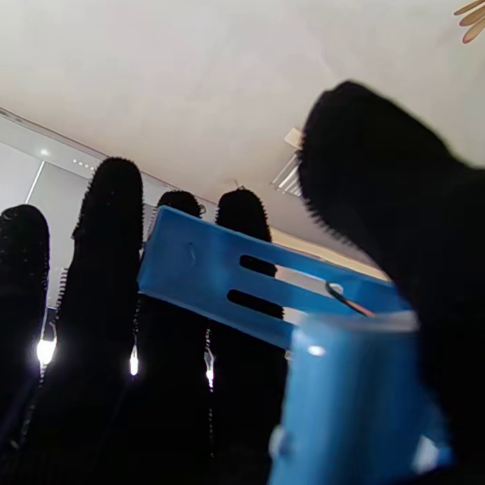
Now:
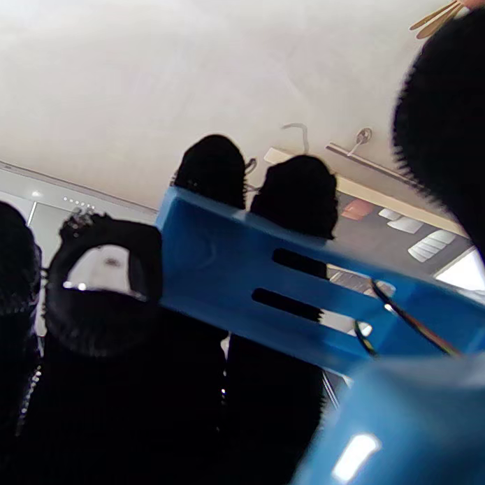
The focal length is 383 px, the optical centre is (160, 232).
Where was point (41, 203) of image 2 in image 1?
[49, 163]
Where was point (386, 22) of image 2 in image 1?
[430, 4]
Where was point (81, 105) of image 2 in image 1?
[101, 62]
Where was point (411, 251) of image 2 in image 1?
hidden
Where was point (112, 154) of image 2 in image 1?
[128, 119]
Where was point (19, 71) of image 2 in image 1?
[41, 17]
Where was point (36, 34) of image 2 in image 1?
out of view
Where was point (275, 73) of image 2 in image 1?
[307, 48]
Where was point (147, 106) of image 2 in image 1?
[170, 70]
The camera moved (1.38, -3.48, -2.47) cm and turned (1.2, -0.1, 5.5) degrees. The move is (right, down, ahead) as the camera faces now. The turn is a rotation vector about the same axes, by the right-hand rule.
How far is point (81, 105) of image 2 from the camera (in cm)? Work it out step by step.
Same point in image 1: (101, 62)
Lens distortion: small
Corrected for the turn = (101, 62) rotated by (-1.2, 0.1, -5.5) degrees = (87, 78)
Shift in y = 78 - 105 = -27 px
Pixels from centre = 78 - 232 = -154 px
Depth = (focal length · move down - pixels from centre · move ahead) / shift = (383 · (-3.48) - (-154) · (-2.47)) / (-27) = (-1332.84 - 380.38) / (-27) = -1713.22 / (-27) = 63.5 cm
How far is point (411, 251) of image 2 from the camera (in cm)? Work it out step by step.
Same point in image 1: hidden, so can't triangulate
Depth by eye ≈ 97.4 cm
